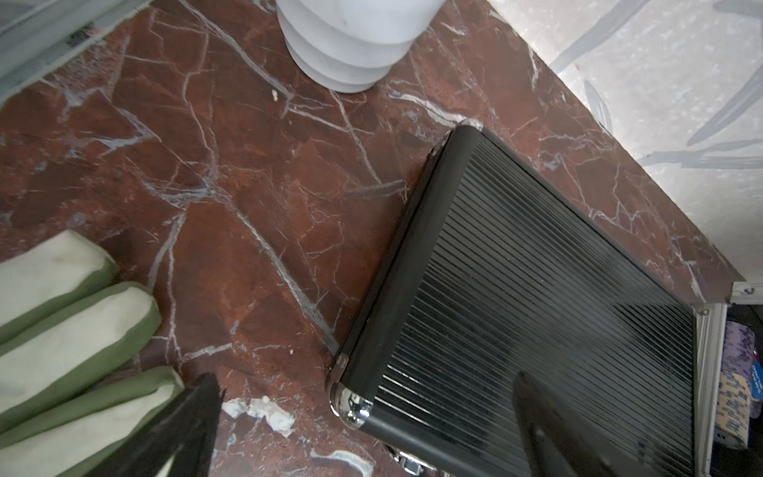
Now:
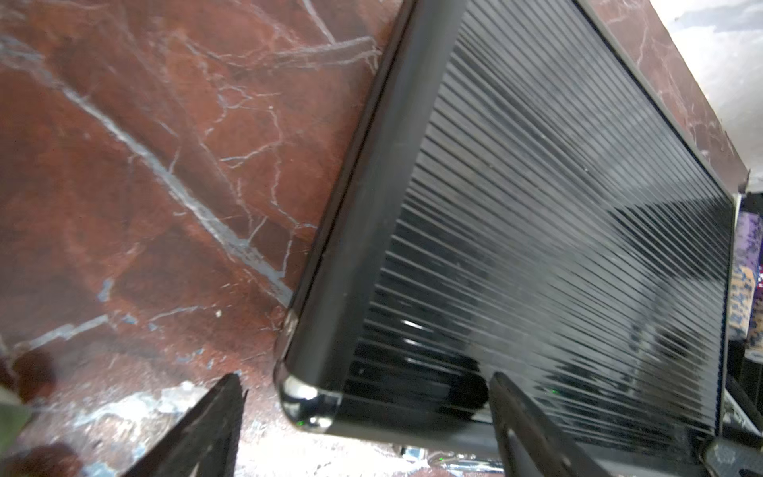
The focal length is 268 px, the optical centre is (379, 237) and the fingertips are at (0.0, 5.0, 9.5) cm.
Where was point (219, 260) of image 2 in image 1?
[297, 316]
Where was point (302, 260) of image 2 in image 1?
[346, 322]
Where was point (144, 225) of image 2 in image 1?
[260, 289]
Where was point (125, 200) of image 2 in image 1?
[253, 274]
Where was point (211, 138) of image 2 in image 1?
[304, 240]
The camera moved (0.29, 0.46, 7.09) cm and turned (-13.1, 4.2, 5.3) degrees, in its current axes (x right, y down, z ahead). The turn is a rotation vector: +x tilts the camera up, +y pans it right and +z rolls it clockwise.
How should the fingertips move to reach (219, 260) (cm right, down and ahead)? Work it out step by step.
In image 1: (297, 316)
Lens distortion: small
Without the rotation = (297, 316) rotated by (13.1, -4.2, -5.3) degrees = (284, 262)
Shift in x = 284 - 219 = 65 px
Pixels from centre = 284 - 379 = -95 px
Depth = (focal length · move right - pixels from centre · move ahead) / shift = (268 · 0.29 - (-95) · 7.09) / 65 = (77.72 - (-673.55)) / 65 = 751.27 / 65 = 11.6 cm
Right of the camera = (x - centre x) · depth / focal length = (219 - 379) · 11.6 / 268 = -6.9 cm
Down from the camera = (y - centre y) · depth / focal length = (260 - 237) · 11.6 / 268 = 1.0 cm
From the fingertips = (right, down, depth) - fingertips = (-6.9, 1.0, 11.6) - (0.0, 5.0, 9.5) = (-6.9, -4.0, 2.1) cm
Between the fingers? no
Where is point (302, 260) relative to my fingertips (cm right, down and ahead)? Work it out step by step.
In image 1: (346, 322)
Lens distortion: small
Without the rotation = (346, 322) rotated by (13.1, -4.2, -5.3) degrees = (333, 262)
Shift in x = 333 - 302 = 31 px
Pixels from centre = 333 - 379 = -46 px
Depth = (focal length · move right - pixels from centre · move ahead) / shift = (268 · 0.29 - (-46) · 7.09) / 31 = (77.72 - (-326.14)) / 31 = 403.86 / 31 = 13.0 cm
Right of the camera = (x - centre x) · depth / focal length = (302 - 379) · 13.0 / 268 = -3.7 cm
Down from the camera = (y - centre y) · depth / focal length = (260 - 237) · 13.0 / 268 = 1.1 cm
From the fingertips = (right, down, depth) - fingertips = (-3.7, 1.1, 13.0) - (0.0, 5.0, 9.5) = (-3.7, -3.9, 3.5) cm
Between the fingers? no
